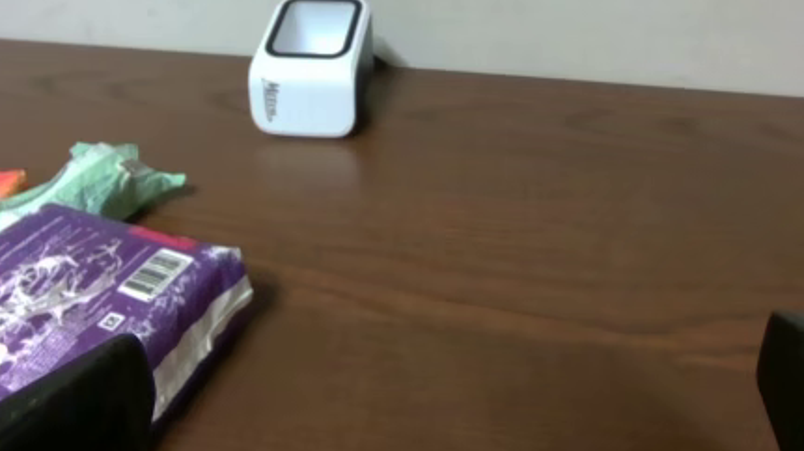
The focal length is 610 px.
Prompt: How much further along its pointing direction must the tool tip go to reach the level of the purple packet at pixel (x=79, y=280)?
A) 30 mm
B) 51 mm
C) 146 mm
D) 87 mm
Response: C

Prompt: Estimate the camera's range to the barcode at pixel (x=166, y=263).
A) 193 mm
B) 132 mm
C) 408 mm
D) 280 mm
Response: D

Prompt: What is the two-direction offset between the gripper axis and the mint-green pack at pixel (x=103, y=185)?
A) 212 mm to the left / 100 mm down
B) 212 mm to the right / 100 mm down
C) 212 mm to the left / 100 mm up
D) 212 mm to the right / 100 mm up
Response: A

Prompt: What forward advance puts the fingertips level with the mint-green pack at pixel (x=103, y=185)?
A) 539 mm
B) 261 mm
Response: B

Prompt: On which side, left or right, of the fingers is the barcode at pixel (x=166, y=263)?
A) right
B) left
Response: B

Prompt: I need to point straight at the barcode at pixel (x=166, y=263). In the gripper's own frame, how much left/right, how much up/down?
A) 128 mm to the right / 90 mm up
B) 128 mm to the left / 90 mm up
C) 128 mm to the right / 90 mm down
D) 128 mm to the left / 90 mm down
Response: D

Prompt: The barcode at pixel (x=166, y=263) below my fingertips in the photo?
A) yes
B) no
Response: B

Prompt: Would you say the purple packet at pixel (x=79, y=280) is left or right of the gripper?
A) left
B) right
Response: A

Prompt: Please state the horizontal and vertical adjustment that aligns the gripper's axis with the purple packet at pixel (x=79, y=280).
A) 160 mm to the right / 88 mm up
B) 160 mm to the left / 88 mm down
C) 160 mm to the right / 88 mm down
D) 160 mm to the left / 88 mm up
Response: B

